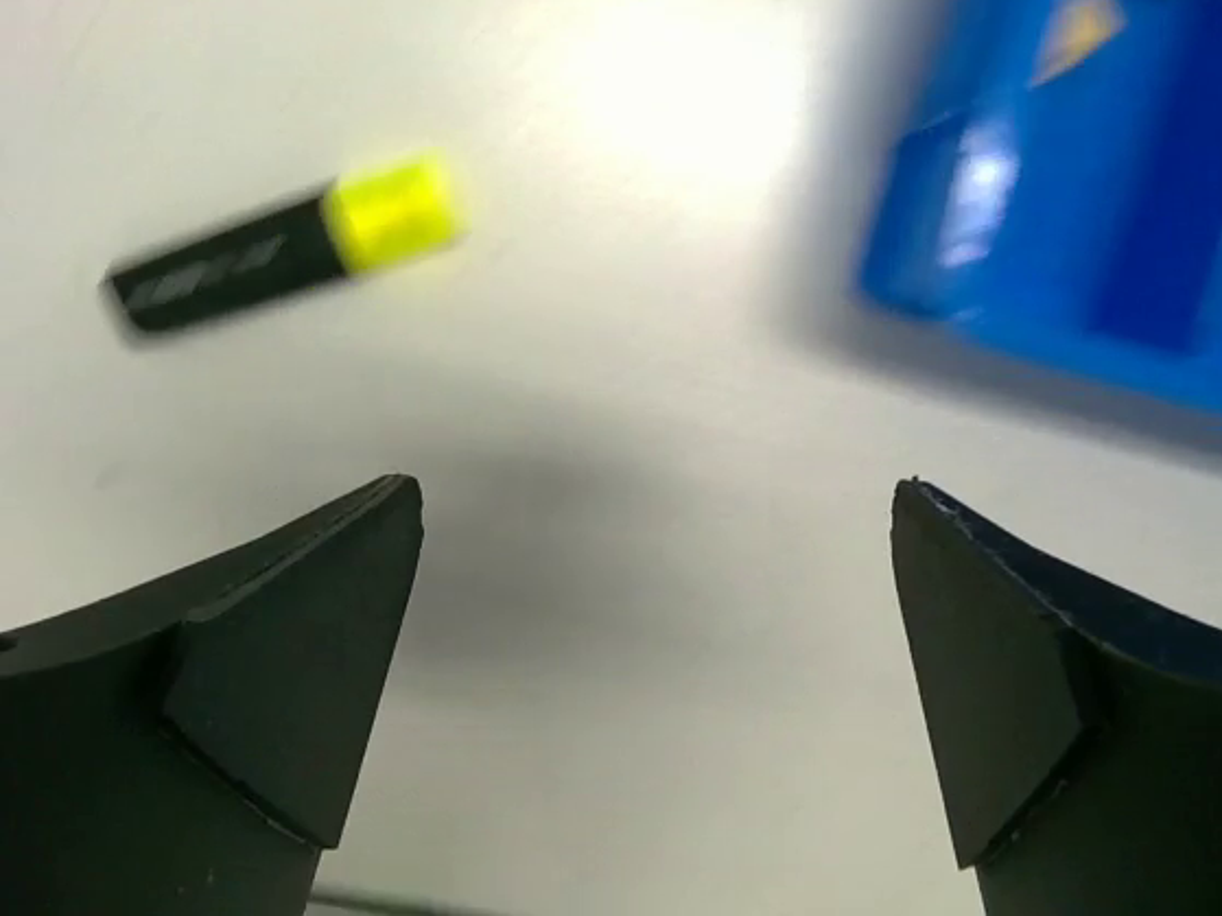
Query: how wide the yellow-ended marker at (357, 226) is?
Result: approx. 1.0 in
Query: Distance from the blue tray at (1100, 221) to the yellow-ended marker at (357, 226)?
Result: approx. 9.6 in
Query: How do the blue tray at (1100, 221) and the yellow-ended marker at (357, 226) compare, which is closer to the camera?
Result: the yellow-ended marker
